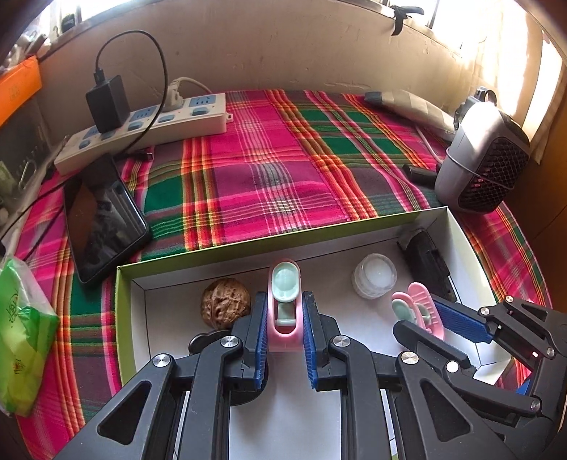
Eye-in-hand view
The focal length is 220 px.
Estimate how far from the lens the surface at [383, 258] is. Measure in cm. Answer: 13.5 cm
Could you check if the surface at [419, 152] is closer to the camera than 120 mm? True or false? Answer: false
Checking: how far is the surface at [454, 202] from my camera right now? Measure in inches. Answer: 7.3 in
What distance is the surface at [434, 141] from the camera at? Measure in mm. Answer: 303 mm
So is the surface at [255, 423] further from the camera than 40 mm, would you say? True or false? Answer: true
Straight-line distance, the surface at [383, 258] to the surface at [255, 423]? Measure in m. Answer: 0.129 m
